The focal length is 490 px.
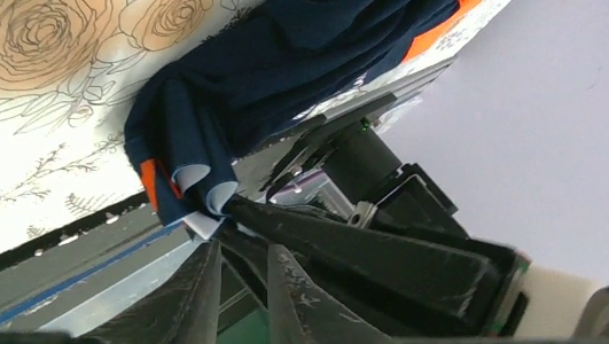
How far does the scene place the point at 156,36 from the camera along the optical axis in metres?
0.14

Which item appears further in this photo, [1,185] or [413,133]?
[413,133]

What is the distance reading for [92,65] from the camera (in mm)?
129

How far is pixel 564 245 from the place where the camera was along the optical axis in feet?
2.38

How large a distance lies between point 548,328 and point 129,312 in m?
0.14

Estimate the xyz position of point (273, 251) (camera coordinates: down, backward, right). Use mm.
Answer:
(21, -131, -9)

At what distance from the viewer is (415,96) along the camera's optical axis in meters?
0.75

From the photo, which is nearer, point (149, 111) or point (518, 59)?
point (149, 111)

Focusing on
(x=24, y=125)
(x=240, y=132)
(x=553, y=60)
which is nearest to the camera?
(x=24, y=125)

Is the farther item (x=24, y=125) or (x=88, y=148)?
(x=88, y=148)

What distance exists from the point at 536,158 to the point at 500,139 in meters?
0.05

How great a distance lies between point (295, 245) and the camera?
18.8 centimetres

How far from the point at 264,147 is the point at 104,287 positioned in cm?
14.9

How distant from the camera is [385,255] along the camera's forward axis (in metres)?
0.18

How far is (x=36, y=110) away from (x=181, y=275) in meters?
0.06

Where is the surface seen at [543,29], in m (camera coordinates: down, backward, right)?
(-0.177, -0.655, 0.295)

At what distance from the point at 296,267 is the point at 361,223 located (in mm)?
124

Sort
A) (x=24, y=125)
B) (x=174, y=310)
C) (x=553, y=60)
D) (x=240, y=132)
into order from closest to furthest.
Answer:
1. (x=174, y=310)
2. (x=24, y=125)
3. (x=240, y=132)
4. (x=553, y=60)

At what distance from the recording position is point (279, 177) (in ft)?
1.43

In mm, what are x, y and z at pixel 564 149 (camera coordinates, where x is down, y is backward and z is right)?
(-29, -690, 340)

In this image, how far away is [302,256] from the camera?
0.19m

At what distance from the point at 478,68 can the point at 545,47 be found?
0.08m

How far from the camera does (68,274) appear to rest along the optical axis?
25.7 cm
